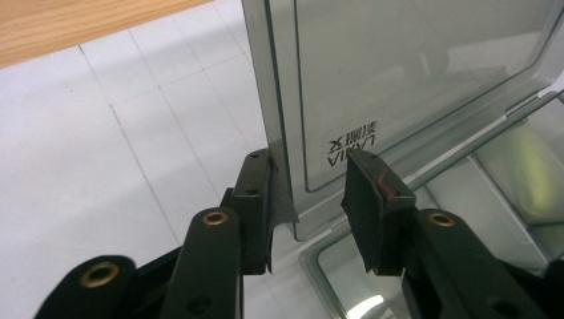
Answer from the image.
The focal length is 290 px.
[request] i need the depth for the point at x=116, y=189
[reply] 0.159 m or so.
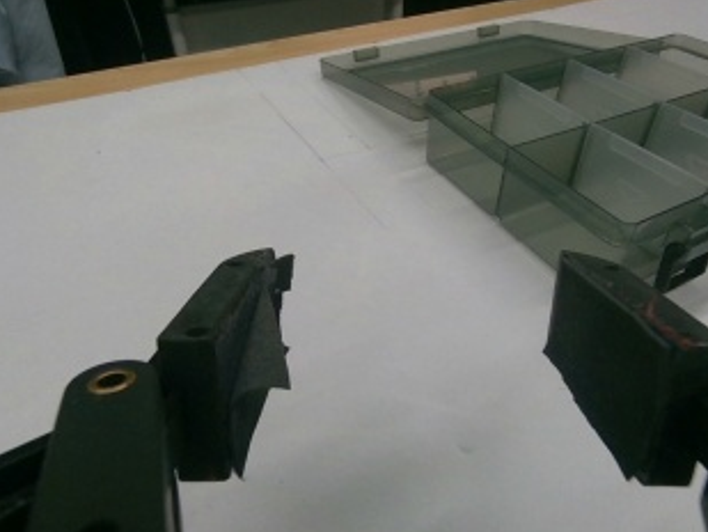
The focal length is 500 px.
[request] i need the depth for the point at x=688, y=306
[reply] 0.199 m or so.
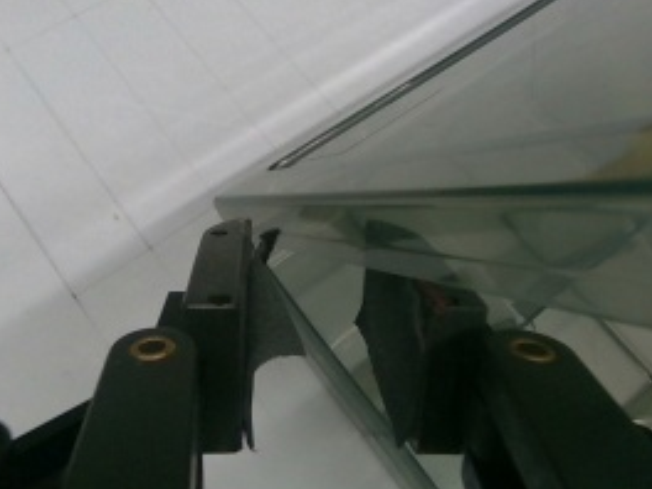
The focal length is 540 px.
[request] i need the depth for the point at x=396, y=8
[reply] 0.239 m or so.
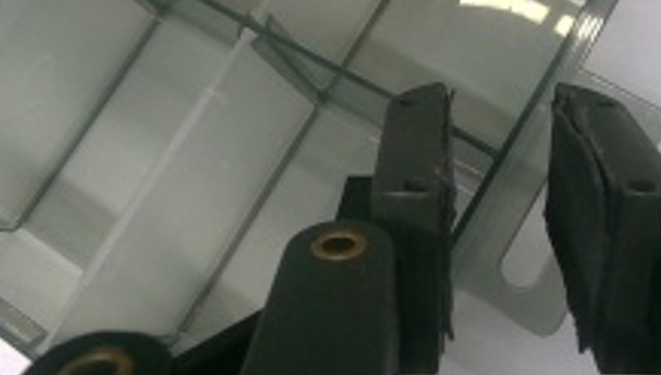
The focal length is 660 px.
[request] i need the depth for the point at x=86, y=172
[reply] 0.167 m or so.
